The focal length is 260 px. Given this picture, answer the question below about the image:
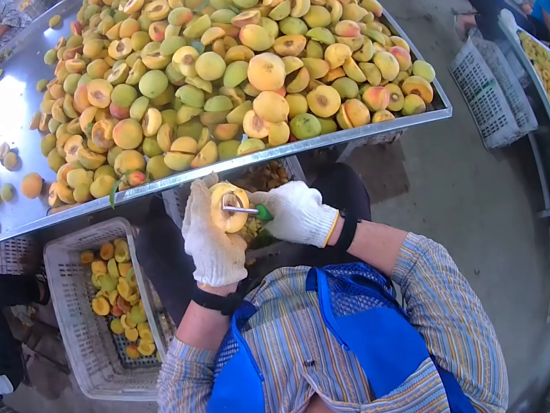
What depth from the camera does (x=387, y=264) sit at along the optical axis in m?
0.358

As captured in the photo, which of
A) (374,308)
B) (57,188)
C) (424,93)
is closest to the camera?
(374,308)

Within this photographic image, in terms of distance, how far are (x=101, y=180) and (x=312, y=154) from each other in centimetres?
69.9

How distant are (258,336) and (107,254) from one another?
66.1 centimetres

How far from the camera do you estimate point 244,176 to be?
0.791 m

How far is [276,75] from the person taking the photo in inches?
16.87

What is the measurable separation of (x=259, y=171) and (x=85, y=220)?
76.6 centimetres

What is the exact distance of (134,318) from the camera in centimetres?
75.1

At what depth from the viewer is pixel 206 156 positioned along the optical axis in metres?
0.458

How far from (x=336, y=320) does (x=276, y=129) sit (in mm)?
336

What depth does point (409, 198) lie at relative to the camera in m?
0.933

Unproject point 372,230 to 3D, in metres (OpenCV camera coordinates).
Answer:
(0.148, 0.036, 0.368)

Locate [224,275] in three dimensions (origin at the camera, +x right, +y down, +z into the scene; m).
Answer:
(-0.061, 0.086, 0.308)

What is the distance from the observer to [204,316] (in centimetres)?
30.6

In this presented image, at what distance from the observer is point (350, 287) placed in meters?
0.333

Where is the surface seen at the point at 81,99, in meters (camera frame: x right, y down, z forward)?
(-0.439, -0.254, 0.438)

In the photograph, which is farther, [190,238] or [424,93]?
[424,93]

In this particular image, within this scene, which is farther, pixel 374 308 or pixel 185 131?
pixel 185 131

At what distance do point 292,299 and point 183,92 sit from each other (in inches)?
17.07

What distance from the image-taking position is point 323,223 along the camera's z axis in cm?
37.4

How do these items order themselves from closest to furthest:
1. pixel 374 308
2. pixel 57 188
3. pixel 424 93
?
pixel 374 308
pixel 57 188
pixel 424 93

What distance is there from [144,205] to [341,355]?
793mm
